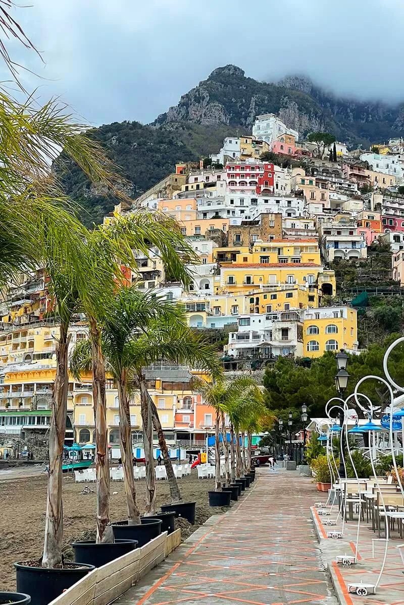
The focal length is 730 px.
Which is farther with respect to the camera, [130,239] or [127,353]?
[127,353]

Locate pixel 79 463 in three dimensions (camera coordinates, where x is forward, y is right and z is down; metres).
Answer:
(53.44, -8.95, 11.79)

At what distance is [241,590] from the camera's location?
866 cm

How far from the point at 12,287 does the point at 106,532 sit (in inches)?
171

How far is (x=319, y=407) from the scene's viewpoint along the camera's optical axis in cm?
4075

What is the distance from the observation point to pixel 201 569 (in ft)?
33.5

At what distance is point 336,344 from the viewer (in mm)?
77688

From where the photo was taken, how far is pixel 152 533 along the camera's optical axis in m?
10.9

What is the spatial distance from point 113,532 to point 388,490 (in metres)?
5.45

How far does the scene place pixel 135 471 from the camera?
132ft

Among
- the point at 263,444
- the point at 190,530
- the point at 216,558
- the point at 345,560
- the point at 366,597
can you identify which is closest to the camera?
the point at 366,597

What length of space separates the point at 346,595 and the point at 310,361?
67478mm

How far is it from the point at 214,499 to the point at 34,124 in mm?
17220

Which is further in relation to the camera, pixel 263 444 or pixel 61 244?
pixel 263 444

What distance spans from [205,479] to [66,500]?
12.1 m

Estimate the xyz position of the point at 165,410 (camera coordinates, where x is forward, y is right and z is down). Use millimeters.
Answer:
(69062, -3409, 10228)

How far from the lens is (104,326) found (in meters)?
11.2

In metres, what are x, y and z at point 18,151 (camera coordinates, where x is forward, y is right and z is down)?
(4.65, -1.16, -0.96)

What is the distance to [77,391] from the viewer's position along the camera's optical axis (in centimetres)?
7288

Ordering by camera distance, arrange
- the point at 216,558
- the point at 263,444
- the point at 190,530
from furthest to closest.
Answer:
the point at 263,444 > the point at 190,530 > the point at 216,558

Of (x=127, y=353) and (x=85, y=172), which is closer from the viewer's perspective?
(x=85, y=172)

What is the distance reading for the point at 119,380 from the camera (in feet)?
40.5

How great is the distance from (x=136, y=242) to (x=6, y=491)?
3270cm
